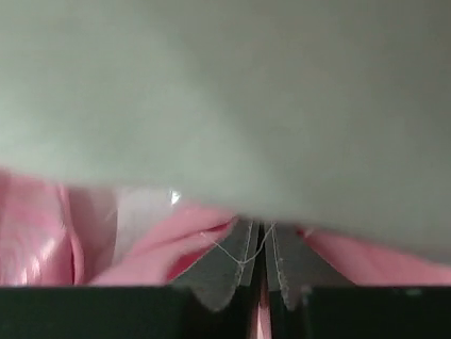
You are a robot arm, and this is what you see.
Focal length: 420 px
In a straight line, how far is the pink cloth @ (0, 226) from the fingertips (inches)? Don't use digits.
four inches
